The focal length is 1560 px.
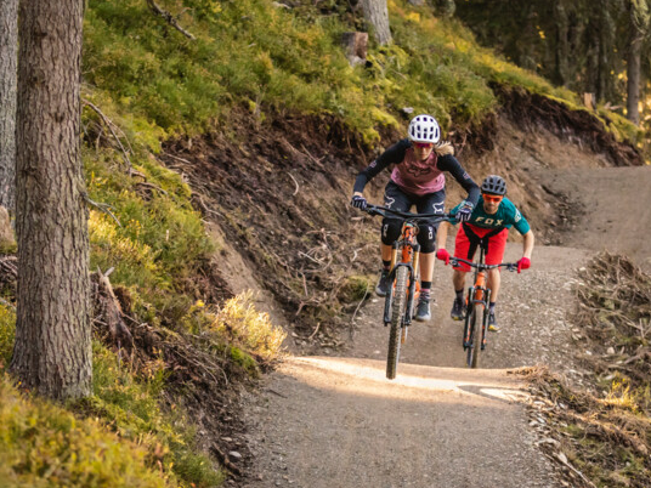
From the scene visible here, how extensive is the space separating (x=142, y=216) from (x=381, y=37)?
910 inches

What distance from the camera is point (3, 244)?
48.3ft

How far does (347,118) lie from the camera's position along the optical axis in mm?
33044

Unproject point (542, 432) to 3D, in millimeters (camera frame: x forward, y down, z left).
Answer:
(15496, 1873, -2149)

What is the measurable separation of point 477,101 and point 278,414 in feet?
89.9

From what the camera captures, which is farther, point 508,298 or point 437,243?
point 508,298

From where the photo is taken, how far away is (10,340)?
1126 centimetres

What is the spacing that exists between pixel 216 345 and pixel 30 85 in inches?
267

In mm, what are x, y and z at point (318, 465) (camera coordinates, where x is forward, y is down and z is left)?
(13471, 1917, 58)

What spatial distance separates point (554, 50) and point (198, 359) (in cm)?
5286

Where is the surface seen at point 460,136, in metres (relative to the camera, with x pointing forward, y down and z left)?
(40.56, -2.78, -3.50)

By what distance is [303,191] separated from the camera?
29.3 meters

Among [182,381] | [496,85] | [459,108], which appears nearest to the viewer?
[182,381]

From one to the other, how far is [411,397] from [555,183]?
32375mm

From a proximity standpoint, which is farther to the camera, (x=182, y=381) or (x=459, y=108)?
(x=459, y=108)

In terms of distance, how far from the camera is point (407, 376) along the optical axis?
1875 cm

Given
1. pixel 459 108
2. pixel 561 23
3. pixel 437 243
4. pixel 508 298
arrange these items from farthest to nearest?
pixel 561 23, pixel 459 108, pixel 508 298, pixel 437 243

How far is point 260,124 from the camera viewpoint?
29.8 m

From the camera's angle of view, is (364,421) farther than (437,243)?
No

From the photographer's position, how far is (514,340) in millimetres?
23963

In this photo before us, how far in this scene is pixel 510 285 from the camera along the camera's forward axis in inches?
1075

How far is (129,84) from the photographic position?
2568cm

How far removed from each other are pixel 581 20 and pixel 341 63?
27994mm
